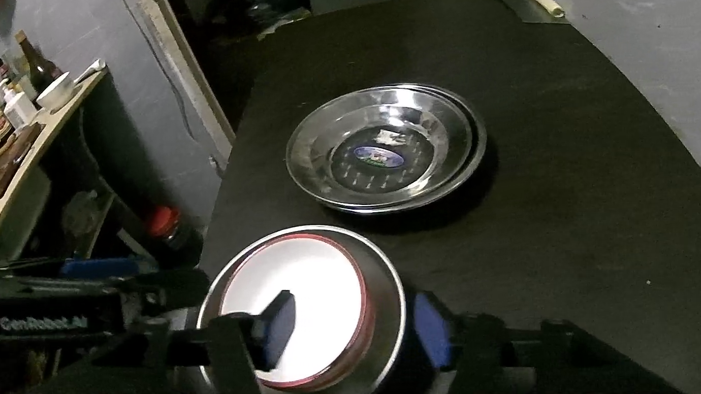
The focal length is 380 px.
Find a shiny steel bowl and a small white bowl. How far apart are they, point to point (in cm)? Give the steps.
Shiny steel bowl: at (377, 147), depth ≈ 34.0 cm
Small white bowl: at (58, 92), depth ≈ 74.2 cm
Difference across the image ≈ 85.6 cm
Depth difference = 74.2 − 34.0 = 40.2 cm
Straight-line distance = √(difference across the image² + depth difference²) = √(85.6² + 40.2²) = 94.6 cm
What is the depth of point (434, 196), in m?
0.262
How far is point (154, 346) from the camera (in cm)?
7.3
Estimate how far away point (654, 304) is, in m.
0.192
